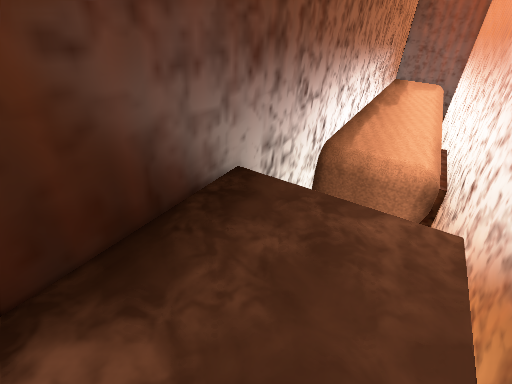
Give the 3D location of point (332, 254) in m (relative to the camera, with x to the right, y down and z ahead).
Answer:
(0.070, 0.057, 0.264)

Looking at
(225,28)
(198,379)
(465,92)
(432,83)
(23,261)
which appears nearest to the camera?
(198,379)

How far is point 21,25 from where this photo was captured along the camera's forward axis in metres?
0.15

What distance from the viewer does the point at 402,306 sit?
8.62 inches

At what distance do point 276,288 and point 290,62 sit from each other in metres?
0.36

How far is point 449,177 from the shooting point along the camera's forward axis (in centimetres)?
98.7

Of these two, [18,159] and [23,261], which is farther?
[23,261]

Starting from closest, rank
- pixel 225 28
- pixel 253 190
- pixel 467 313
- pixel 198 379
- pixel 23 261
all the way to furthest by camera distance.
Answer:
1. pixel 198 379
2. pixel 23 261
3. pixel 467 313
4. pixel 225 28
5. pixel 253 190

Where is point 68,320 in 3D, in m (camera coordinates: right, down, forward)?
(-0.125, 0.086, 0.192)

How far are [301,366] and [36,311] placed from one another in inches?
7.11

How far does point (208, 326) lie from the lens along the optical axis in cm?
19.5

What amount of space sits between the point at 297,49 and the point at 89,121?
366 mm

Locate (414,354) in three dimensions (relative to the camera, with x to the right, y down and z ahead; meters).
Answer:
(0.103, 0.106, 0.187)

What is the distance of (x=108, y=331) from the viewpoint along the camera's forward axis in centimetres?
18.7

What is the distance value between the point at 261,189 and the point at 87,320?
0.22 m

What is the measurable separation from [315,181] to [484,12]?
1.64 meters

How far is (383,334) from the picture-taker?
198mm

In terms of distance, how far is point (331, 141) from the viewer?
0.81 meters

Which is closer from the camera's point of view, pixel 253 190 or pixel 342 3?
pixel 253 190

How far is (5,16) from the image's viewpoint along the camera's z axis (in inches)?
5.84

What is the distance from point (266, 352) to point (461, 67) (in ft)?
7.07

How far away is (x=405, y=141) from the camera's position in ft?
2.79

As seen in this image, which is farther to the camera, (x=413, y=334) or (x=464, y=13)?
(x=464, y=13)
